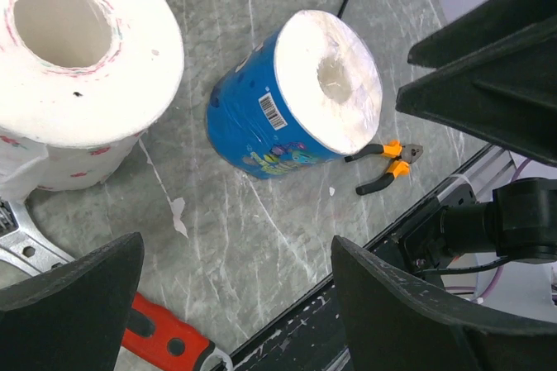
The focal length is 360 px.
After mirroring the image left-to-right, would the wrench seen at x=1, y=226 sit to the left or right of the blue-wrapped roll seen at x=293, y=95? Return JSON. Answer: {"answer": "right"}
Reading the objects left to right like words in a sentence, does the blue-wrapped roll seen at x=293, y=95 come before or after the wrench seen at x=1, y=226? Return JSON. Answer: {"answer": "after"}
